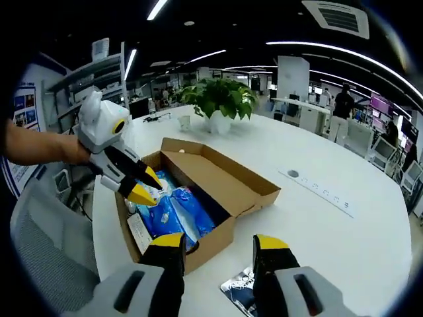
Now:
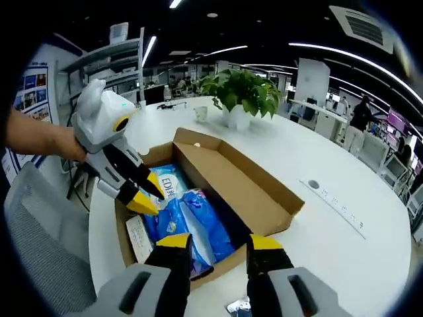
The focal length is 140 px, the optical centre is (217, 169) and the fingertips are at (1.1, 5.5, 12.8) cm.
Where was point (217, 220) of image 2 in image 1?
[201, 209]
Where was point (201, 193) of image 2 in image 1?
[187, 189]
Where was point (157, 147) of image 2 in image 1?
[147, 157]
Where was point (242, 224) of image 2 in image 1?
[223, 210]
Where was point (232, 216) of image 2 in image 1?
[214, 205]
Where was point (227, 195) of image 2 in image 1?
[209, 189]
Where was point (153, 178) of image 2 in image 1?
[150, 171]
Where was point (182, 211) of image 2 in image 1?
[172, 204]
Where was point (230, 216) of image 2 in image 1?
[213, 205]
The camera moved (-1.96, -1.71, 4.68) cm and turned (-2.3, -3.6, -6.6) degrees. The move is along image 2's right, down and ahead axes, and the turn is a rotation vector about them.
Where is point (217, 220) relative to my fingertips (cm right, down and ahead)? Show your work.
Same point in image 1: (201, 209)
Lens distortion: too large to triangulate
Depth by eye ≈ 18.6 cm
Right of the camera ≈ -0.1 cm
Down from the camera ≈ 7.1 cm
Offset = (right, down, depth) - fingertips = (-0.1, 7.1, 18.6) - (1.1, 5.5, 12.8) = (-1.2, 1.6, 5.8) cm
If I closed now, would that point be between the fingertips? no
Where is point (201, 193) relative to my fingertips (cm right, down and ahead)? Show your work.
Same point in image 1: (187, 189)
Lens distortion: small
With the camera's turn undone = (187, 189) rotated by (2.3, 3.6, 6.6) degrees = (194, 180)
Parallax in y = 180 - 193 = -13 px
Pixels from centre = 180 - 169 = 11 px
Depth = (focal length · move down - pixels from centre · move ahead) / parallax = (140 · (-1.71) - 11 · 4.68) / (-13) = (-239.4 - 51.48) / (-13) = -290.88 / (-13) = 22.4 cm
Right of the camera = (x - centre x) · depth / focal length = (201 - 217) · 22.4 / 140 = -2.6 cm
Down from the camera = (y - centre y) · depth / focal length = (193 - 169) · 22.4 / 140 = 3.8 cm
Offset = (right, down, depth) - fingertips = (-2.6, 3.8, 22.4) - (1.1, 5.5, 12.8) = (-3.7, -1.7, 9.6) cm
If I closed now, would that point be between the fingertips? no
